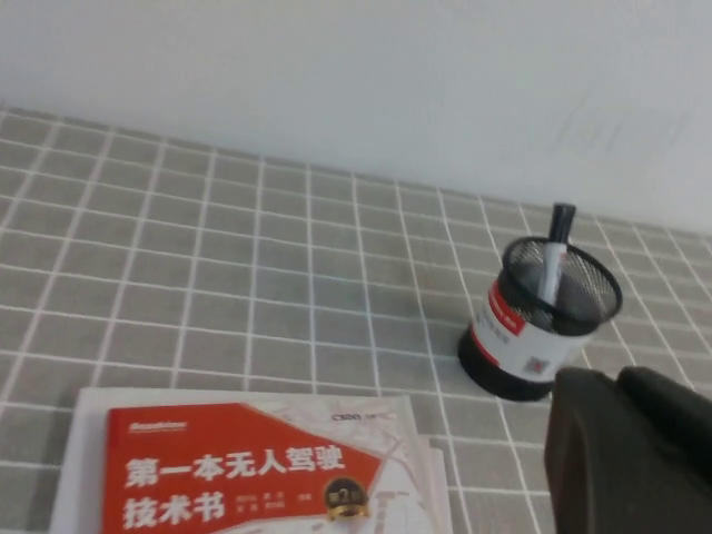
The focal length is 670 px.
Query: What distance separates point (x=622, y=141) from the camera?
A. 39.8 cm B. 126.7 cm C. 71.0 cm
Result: C. 71.0 cm
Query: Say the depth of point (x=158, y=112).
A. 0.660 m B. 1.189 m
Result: A. 0.660 m
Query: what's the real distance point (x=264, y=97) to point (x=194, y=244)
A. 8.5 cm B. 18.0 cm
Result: B. 18.0 cm
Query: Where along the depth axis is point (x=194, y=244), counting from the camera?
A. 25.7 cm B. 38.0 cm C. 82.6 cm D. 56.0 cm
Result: D. 56.0 cm
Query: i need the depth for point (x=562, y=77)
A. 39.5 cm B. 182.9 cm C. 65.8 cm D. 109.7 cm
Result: C. 65.8 cm
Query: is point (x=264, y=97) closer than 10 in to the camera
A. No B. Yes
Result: A. No
